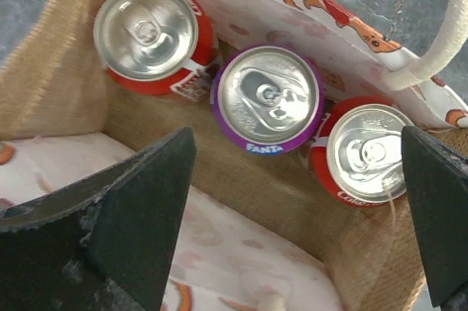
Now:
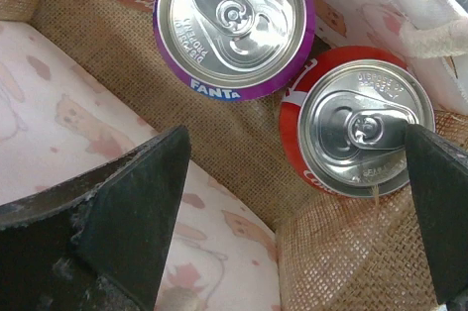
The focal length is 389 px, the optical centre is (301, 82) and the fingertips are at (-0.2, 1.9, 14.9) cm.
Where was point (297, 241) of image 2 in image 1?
[345, 255]
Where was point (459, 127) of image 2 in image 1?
[437, 136]
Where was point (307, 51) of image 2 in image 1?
[322, 108]
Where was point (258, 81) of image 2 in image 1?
[294, 135]
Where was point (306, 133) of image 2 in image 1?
[334, 164]
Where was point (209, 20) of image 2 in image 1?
[253, 100]
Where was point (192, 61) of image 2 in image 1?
[247, 131]
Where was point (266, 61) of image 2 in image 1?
[296, 121]
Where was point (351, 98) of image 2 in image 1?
[359, 133]
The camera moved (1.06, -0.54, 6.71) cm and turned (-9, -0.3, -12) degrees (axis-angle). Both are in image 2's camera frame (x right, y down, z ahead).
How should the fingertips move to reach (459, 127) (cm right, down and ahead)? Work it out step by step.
In image 1: (437, 136)
Lens distortion: small
Corrected for the turn = (437, 136) rotated by (9, 0.3, 12) degrees = (430, 102)
Shift in x = 430 - 459 = -29 px
Pixels from centre = 430 - 301 = 129 px
Depth = (focal length * move right - pixels from centre * move ahead) / shift = (389 * 1.06 - 129 * 6.71) / (-29) = (412.34 - 865.59) / (-29) = -453.25 / (-29) = 15.6 cm
Right of the camera = (x - centre x) * depth / focal length = (459 - 301) * 15.6 / 389 = 6.3 cm
Down from the camera = (y - centre y) * depth / focal length = (127 - 82) * 15.6 / 389 = 1.8 cm
From the fingertips = (right, down, depth) - fingertips = (6.3, 1.8, 15.6) - (-0.2, 1.9, 14.9) = (6.5, -0.1, 0.7) cm
Between the fingers? no
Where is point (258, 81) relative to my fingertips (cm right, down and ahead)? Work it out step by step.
In image 1: (294, 135)
Lens distortion: small
Corrected for the turn = (294, 135) rotated by (9, 0.3, 12) degrees = (292, 72)
Shift in x = 292 - 258 = 34 px
Pixels from centre = 292 - 301 = -9 px
Depth = (focal length * move right - pixels from centre * move ahead) / shift = (389 * 1.06 - (-9) * 6.71) / 34 = (412.34 - (-60.39)) / 34 = 472.73 / 34 = 13.9 cm
Right of the camera = (x - centre x) * depth / focal length = (258 - 301) * 13.9 / 389 = -1.5 cm
Down from the camera = (y - centre y) * depth / focal length = (81 - 82) * 13.9 / 389 = 0.0 cm
From the fingertips = (right, down, depth) - fingertips = (-1.5, 0.0, 13.9) - (-0.2, 1.9, 14.9) = (-1.3, -1.9, -1.0) cm
Between the fingers? no
